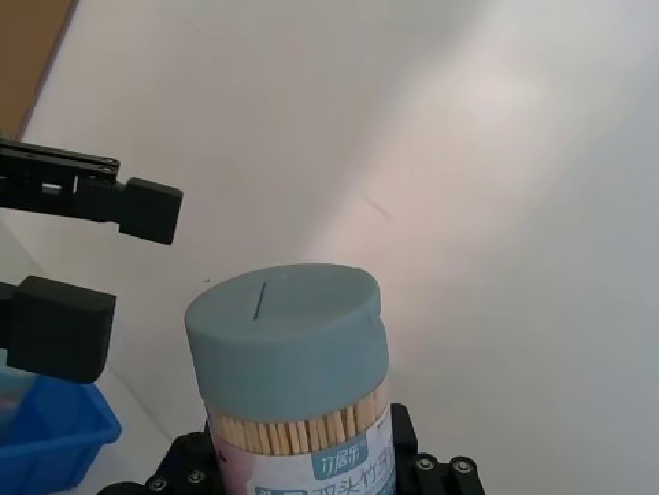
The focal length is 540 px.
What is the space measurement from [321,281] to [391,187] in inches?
14.87

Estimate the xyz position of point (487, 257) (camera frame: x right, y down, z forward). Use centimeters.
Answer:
(12.8, 0.8, 44.8)

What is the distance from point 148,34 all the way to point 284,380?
684 millimetres

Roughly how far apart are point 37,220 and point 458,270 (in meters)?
0.623

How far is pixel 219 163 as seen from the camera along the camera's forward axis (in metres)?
0.603

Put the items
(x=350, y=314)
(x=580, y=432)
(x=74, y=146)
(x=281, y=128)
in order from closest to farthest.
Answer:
(x=350, y=314) < (x=580, y=432) < (x=281, y=128) < (x=74, y=146)

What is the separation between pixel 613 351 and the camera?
15.52 inches

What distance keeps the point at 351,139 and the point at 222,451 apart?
0.433m

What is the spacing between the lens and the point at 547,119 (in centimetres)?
43.6

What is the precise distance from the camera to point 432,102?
486 millimetres

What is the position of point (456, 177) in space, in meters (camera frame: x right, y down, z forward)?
(0.108, -0.059, 0.468)

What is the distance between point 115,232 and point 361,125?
0.358m

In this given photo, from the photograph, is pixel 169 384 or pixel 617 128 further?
pixel 169 384

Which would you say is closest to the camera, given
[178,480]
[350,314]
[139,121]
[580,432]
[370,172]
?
[350,314]

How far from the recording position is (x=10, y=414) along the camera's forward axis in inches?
17.79

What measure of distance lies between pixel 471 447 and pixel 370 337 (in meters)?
0.366

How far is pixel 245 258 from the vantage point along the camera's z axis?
57.3cm

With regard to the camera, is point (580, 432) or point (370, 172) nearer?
point (580, 432)

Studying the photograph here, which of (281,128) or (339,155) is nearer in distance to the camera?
(339,155)

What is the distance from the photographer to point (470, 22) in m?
0.476

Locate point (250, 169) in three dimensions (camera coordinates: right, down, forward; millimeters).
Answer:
(-86, -84, 581)

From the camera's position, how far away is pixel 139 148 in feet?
2.200

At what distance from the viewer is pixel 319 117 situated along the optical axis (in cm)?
54.3
